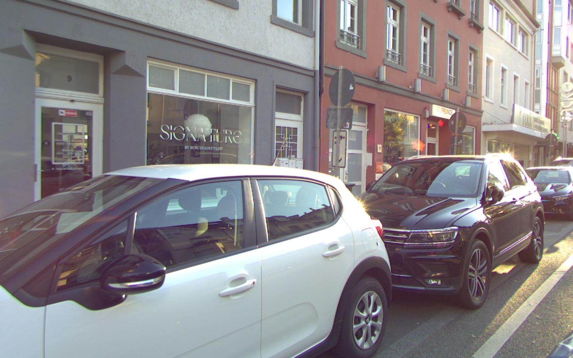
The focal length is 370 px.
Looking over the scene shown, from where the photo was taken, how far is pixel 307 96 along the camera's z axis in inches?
346

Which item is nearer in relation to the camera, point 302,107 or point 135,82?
point 135,82

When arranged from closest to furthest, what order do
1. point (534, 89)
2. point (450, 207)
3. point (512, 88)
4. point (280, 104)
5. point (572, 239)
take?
point (450, 207) < point (572, 239) < point (280, 104) < point (512, 88) < point (534, 89)

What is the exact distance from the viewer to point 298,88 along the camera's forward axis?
847 centimetres

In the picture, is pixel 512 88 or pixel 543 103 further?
pixel 543 103

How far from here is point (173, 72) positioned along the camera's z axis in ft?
21.5

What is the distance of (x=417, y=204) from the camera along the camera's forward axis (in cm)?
412

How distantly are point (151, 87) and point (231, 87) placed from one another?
5.56 ft

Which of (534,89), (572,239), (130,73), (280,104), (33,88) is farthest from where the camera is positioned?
(534,89)

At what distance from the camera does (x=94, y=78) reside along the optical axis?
590 cm

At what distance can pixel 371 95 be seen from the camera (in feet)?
34.9

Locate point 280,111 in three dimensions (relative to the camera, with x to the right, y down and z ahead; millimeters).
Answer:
(-137, -1506, 8369)

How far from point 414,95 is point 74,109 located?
10407mm

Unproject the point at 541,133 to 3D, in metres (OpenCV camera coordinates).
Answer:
(13.78, -2.40, 20.15)

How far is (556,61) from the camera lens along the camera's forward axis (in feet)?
93.1

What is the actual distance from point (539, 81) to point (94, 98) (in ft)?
96.0

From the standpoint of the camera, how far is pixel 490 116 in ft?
58.9

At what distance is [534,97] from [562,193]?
1699 cm

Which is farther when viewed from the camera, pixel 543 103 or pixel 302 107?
pixel 543 103

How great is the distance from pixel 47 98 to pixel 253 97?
3751 mm

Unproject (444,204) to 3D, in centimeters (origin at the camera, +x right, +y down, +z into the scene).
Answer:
(172, 26, 408)

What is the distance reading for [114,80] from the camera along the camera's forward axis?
5733 mm

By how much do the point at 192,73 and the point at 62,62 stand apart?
2159 mm
